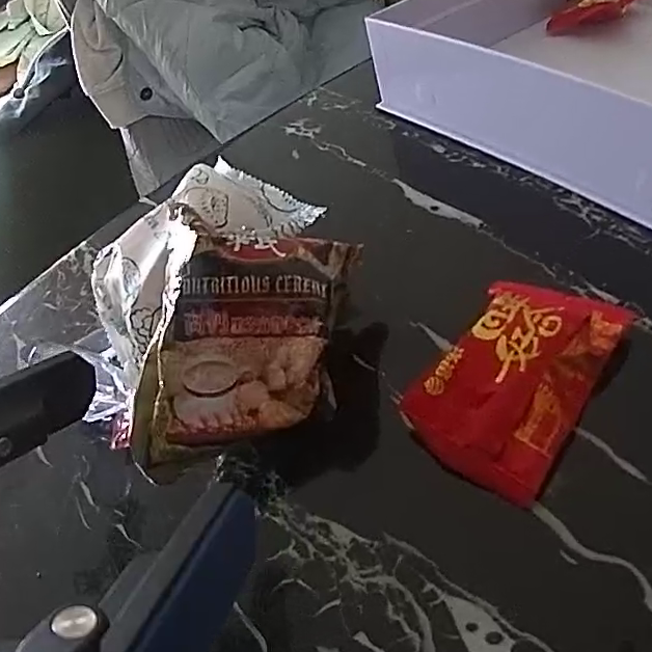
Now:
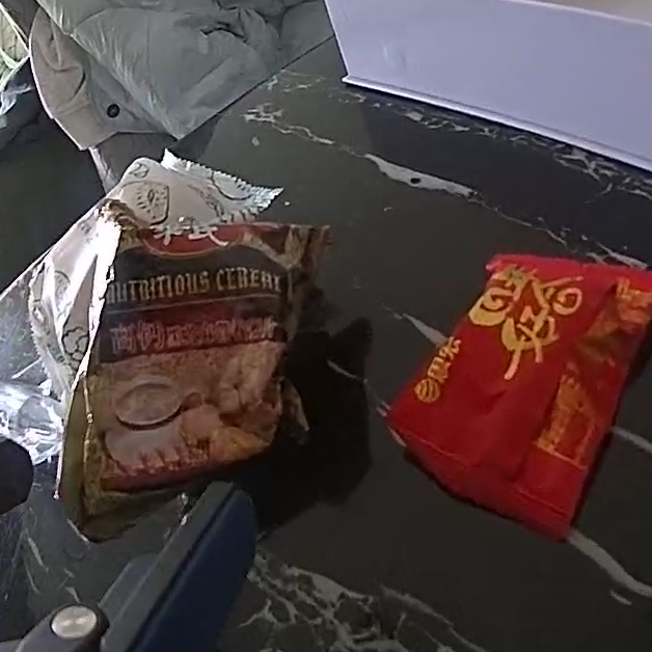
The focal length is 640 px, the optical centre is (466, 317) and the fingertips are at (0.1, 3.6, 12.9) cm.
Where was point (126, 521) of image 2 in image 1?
[180, 470]
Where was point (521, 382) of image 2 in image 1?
[508, 386]
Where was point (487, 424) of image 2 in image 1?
[478, 416]
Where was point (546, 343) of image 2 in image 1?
[530, 357]
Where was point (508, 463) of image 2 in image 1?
[491, 447]
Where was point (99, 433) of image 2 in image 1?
[168, 397]
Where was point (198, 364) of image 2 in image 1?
[254, 349]
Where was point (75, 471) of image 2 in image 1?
[143, 426]
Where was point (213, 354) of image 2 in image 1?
[267, 342]
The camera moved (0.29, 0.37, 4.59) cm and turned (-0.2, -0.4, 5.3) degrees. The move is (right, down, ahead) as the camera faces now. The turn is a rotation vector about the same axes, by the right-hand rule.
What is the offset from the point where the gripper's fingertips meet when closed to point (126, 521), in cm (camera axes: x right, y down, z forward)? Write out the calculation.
Same point in image 1: (180, 470)
Lens distortion: too large to triangulate
Depth: about 14.5 cm
Right of the camera: about -9.0 cm
Down from the camera: about 5.4 cm
From the fingertips = (right, down, depth) - fingertips = (-9.0, 5.4, 14.5) - (0.1, 3.6, 12.9) = (-9.1, 1.8, 1.6) cm
Is that point where the fingertips would close? no
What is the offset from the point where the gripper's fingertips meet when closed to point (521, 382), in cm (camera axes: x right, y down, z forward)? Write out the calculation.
Same point in image 1: (508, 386)
Lens distortion: small
Without the rotation = (508, 386) rotated by (0.2, 0.4, -5.3) degrees = (519, 379)
Parallax in y = 379 - 382 = -3 px, too small to triangulate
Depth: about 15.2 cm
Right of the camera = (x - centre x) * depth / focal length = (521 - 466) * 15.2 / 640 = 1.3 cm
Down from the camera = (y - centre y) * depth / focal length = (382 - 317) * 15.2 / 640 = 1.5 cm
From the fingertips = (right, down, depth) - fingertips = (1.3, 1.5, 15.2) - (0.1, 3.6, 12.9) = (1.2, -2.1, 2.3) cm
Is that point where the fingertips would close? no
